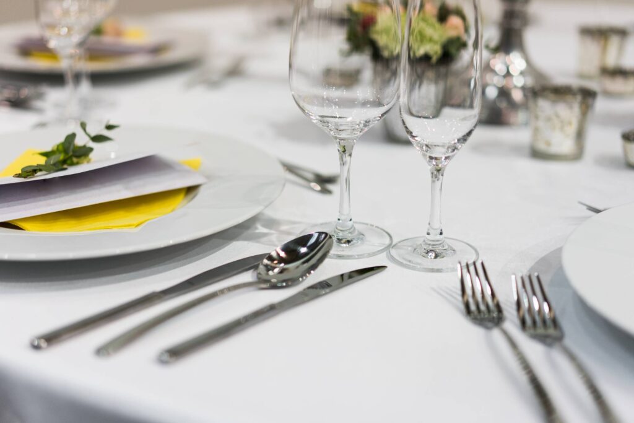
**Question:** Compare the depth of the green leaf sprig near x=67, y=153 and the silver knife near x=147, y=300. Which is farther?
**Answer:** The green leaf sprig

